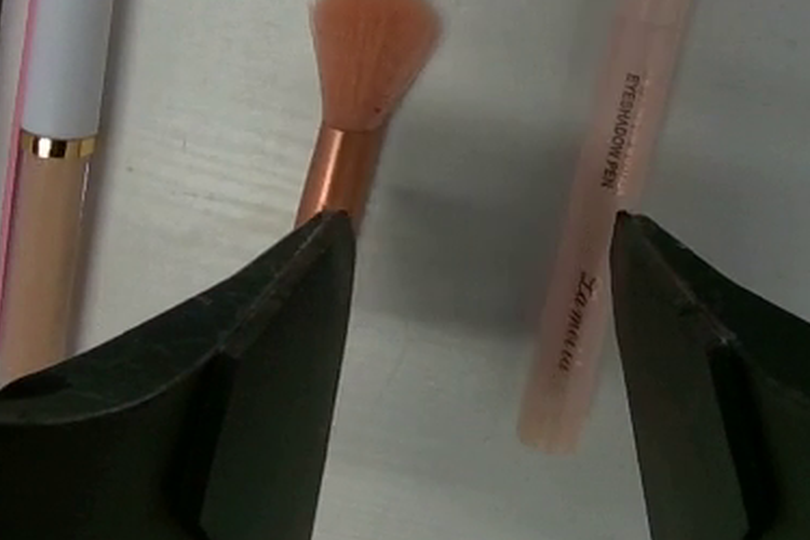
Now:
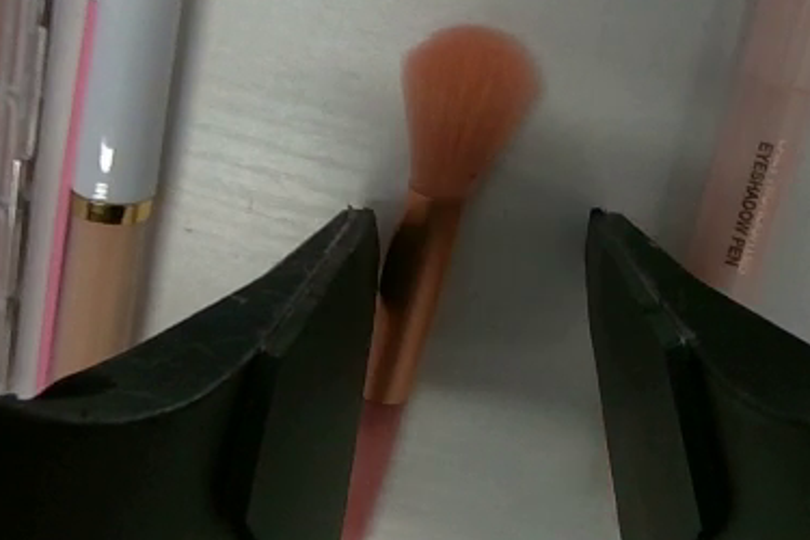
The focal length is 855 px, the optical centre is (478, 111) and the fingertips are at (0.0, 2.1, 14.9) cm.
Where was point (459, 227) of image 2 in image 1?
[368, 157]
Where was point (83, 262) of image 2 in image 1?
[31, 194]
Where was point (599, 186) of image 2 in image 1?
[495, 120]
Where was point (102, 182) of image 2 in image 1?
[48, 119]
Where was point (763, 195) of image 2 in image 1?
[633, 122]
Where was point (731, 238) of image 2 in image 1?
[605, 162]
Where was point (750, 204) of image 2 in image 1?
[621, 130]
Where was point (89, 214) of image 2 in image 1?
[36, 149]
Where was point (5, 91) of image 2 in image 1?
out of view
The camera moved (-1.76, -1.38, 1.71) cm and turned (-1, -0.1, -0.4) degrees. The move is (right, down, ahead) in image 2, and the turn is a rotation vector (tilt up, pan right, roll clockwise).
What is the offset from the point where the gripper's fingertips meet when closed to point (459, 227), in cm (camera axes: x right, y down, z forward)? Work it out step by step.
Match in image 1: (368, 157)
Lens distortion: small
Without the rotation = (368, 157) rotated by (1, 0.1, 0.4) degrees = (369, 141)
Parallax in x = 369 - 459 = -90 px
Pixels from centre = 369 - 478 = -109 px
Depth = (focal length * move right - pixels from centre * move ahead) / parallax = (855 * (-1.76) - (-109) * 1.71) / (-90) = (-1504.8 - (-186.39)) / (-90) = -1318.41 / (-90) = 14.6 cm
Right of the camera = (x - centre x) * depth / focal length = (459 - 478) * 14.6 / 855 = -0.3 cm
Down from the camera = (y - centre y) * depth / focal length = (227 - 111) * 14.6 / 855 = 2.0 cm
From the fingertips = (right, down, depth) - fingertips = (-0.3, 2.0, 14.6) - (0.0, 2.1, 14.9) = (-0.3, -0.1, -0.3) cm
Between the fingers? yes
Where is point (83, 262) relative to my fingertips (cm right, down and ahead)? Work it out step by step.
Match in image 1: (31, 194)
Lens distortion: small
Without the rotation = (31, 194) rotated by (1, 0.1, 0.4) degrees = (33, 176)
Parallax in y = 176 - 262 = -86 px
Pixels from centre = 176 - 111 = 65 px
Depth = (focal length * move down - pixels from centre * move ahead) / parallax = (855 * (-1.38) - 65 * 1.71) / (-86) = (-1179.9 - 111.15) / (-86) = -1291.05 / (-86) = 15.0 cm
Right of the camera = (x - centre x) * depth / focal length = (83 - 478) * 15.0 / 855 = -6.9 cm
Down from the camera = (y - centre y) * depth / focal length = (262 - 111) * 15.0 / 855 = 2.6 cm
From the fingertips = (right, down, depth) - fingertips = (-6.9, 2.6, 15.0) - (0.0, 2.1, 14.9) = (-6.9, 0.5, 0.1) cm
Between the fingers? no
